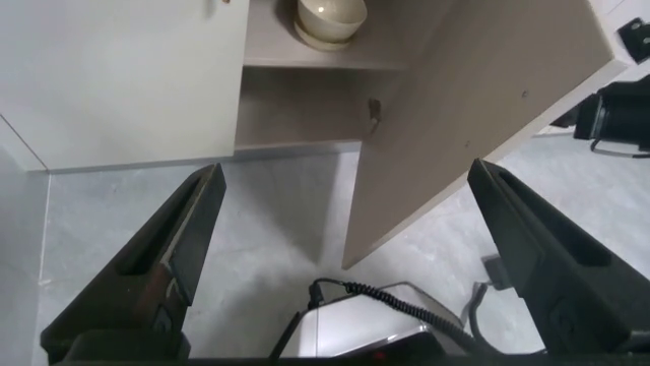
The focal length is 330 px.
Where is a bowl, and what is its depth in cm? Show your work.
Position in the image: (339, 24)
Edge pixels: (301, 21), (364, 21)
Size in the image = 364 - 301 = 63 px
Physical size: about 12.8 cm
Depth = focal length * physical size / size in the image = 330 * 12.8 / 63 = 67.0 cm
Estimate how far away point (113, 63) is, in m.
0.535
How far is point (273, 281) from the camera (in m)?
0.868
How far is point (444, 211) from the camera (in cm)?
113.1
